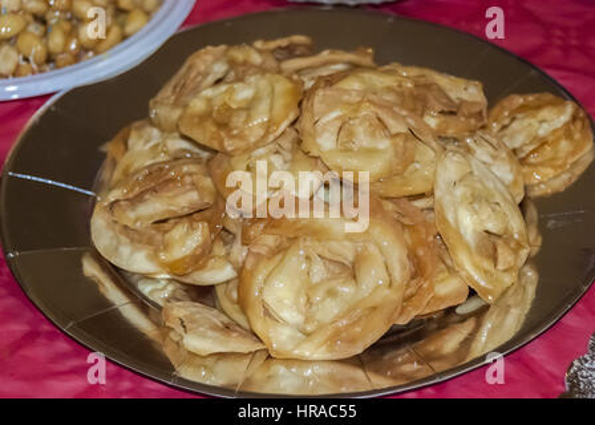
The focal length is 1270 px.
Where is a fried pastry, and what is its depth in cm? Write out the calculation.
Pixel: (324, 286)
Endpoints: (243, 310), (407, 259)
Span in pixels = √((407 - 243)² + (310 - 259)²) = 172 px
True span ≈ 8.0 cm
Distance from the camera = focal length · true span / span in pixels = 1270 · 8.0 / 172 = 59.1 cm
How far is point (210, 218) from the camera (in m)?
0.637
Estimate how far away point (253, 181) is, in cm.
61.7
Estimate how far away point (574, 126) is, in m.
0.687
